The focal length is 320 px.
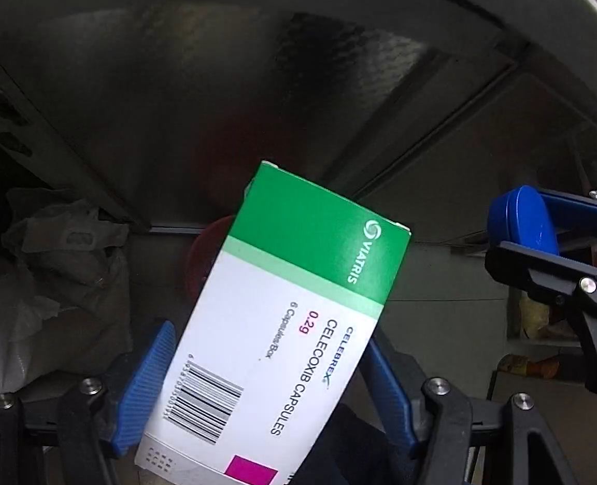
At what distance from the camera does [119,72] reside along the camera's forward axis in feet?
0.546

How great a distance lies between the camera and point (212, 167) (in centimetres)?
35.6

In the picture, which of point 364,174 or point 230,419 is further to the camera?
point 364,174

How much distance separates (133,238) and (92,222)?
250mm

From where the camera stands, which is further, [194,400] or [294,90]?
[294,90]

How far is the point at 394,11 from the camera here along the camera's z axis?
4.65 inches

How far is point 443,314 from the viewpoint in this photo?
901 mm

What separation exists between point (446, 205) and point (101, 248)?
64.1 cm

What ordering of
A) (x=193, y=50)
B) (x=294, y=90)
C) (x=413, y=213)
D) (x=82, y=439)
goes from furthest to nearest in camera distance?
(x=413, y=213), (x=294, y=90), (x=193, y=50), (x=82, y=439)

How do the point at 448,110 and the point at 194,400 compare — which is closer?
the point at 194,400

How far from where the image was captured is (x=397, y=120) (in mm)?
238

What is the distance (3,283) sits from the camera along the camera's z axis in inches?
10.91

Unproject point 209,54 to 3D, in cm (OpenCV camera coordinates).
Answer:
(-5.2, -11.5, 16.3)

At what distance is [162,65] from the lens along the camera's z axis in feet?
0.550

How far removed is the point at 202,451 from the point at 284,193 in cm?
8.7

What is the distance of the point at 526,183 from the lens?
1.168 ft

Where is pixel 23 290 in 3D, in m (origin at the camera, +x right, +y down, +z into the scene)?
(-0.360, 0.067, 0.300)

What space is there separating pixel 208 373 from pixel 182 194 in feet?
1.364

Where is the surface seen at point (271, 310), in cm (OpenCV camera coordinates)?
(-0.7, 1.9, 8.9)

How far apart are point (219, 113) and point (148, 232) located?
0.573 meters

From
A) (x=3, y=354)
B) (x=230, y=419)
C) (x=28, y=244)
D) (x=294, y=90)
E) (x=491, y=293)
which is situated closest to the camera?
(x=230, y=419)

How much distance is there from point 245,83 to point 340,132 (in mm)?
107

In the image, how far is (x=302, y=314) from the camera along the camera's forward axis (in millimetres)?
89
